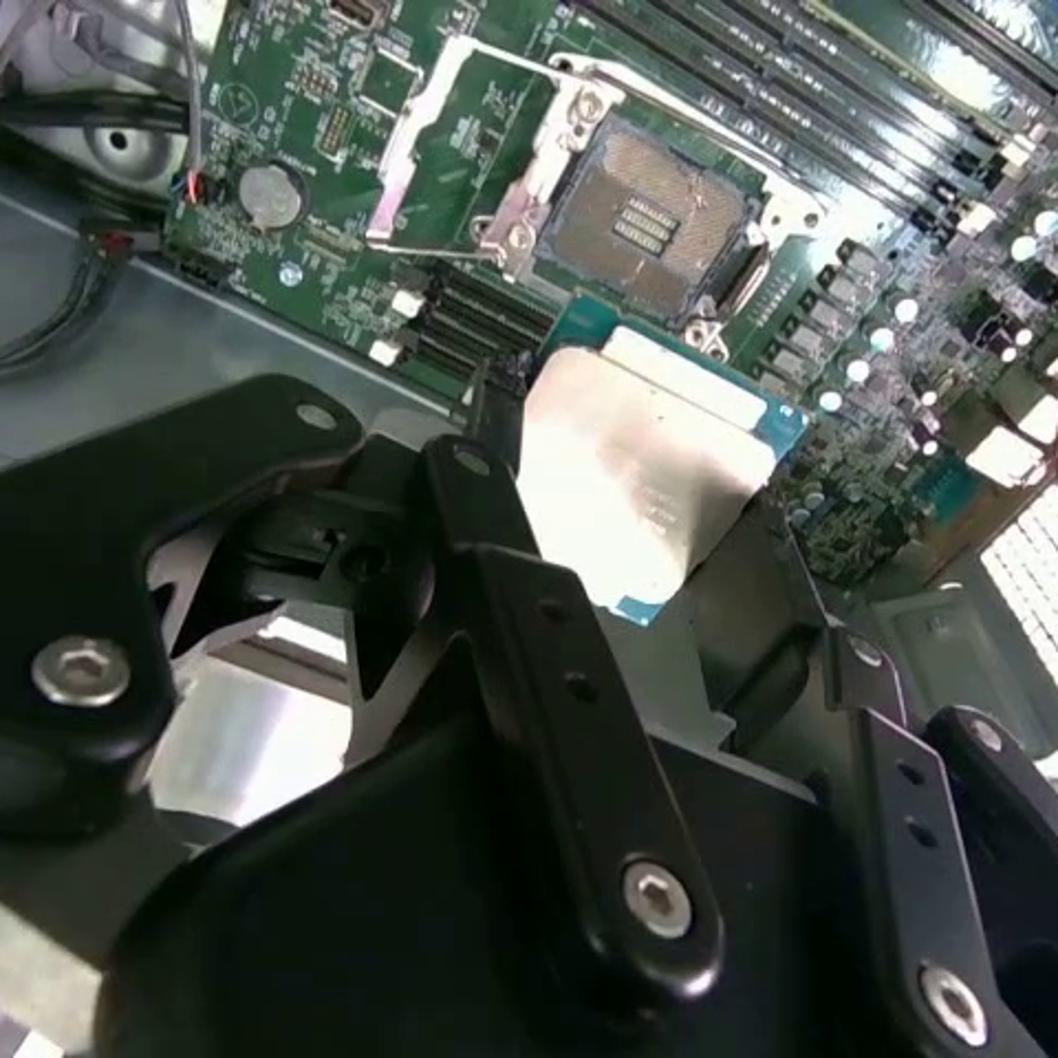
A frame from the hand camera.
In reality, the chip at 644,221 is 5.6 cm wide.
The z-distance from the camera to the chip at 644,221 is 28.8 cm.
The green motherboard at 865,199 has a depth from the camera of 28.4 cm.
